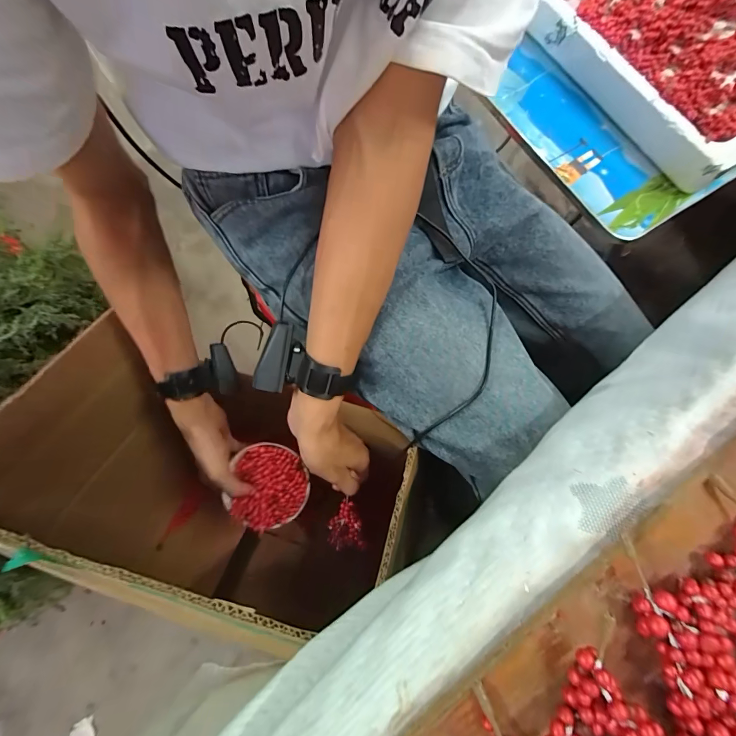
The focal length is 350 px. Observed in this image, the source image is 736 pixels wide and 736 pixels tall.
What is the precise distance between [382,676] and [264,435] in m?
0.72

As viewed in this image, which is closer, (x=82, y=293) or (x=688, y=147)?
(x=688, y=147)

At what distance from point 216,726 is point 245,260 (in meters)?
0.54

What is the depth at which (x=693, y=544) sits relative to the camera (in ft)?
0.57

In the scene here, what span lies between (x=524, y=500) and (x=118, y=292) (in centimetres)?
43.3

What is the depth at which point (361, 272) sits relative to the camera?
301mm

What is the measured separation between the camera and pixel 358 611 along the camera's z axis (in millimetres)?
250

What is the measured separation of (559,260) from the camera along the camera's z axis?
43.3cm

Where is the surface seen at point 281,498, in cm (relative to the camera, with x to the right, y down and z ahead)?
(-11.2, 16.9, 45.2)

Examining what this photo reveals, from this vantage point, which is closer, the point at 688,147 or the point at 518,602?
the point at 518,602

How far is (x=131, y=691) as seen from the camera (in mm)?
779

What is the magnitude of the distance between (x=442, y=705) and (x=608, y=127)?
690 mm

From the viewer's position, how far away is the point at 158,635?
2.641ft

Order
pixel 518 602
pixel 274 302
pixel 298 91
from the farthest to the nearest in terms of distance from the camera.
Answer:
1. pixel 274 302
2. pixel 298 91
3. pixel 518 602

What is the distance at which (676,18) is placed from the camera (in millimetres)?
473

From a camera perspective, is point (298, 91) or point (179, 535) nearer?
point (298, 91)

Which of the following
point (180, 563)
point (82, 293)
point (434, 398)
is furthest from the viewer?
point (82, 293)

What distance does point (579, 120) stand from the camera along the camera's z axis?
0.52 meters

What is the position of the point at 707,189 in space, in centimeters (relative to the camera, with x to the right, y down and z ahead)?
(46.8, -24.6, 48.3)

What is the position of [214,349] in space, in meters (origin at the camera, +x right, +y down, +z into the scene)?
(-0.199, -0.024, 0.453)

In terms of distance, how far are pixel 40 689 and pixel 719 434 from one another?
1.33m

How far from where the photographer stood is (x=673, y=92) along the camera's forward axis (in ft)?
1.49

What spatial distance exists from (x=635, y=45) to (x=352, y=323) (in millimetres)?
600
